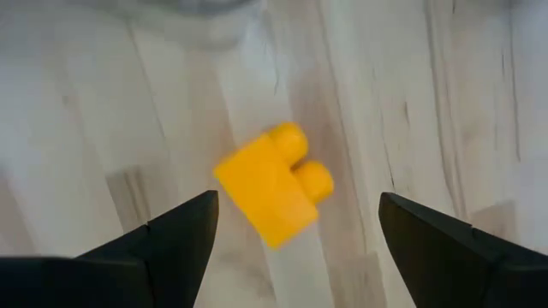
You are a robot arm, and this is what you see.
how wide would u say the yellow brick seen at (x=272, y=190) is
A rough figure will do. Answer: 56 millimetres
Please report the distance between the lens and the yellow brick seen at (x=272, y=190). A rough figure will do. Answer: 167 millimetres
